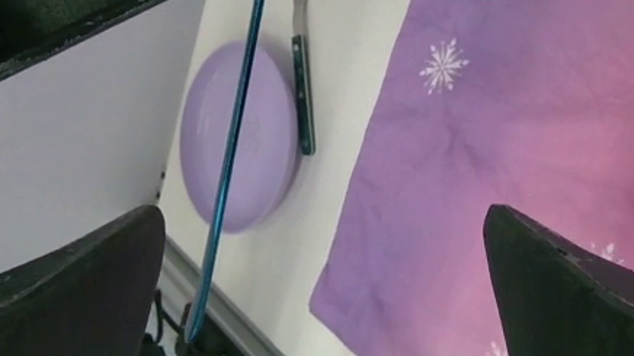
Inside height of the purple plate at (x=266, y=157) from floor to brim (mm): 11
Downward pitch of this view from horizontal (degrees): 42
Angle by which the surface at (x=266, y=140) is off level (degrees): 4
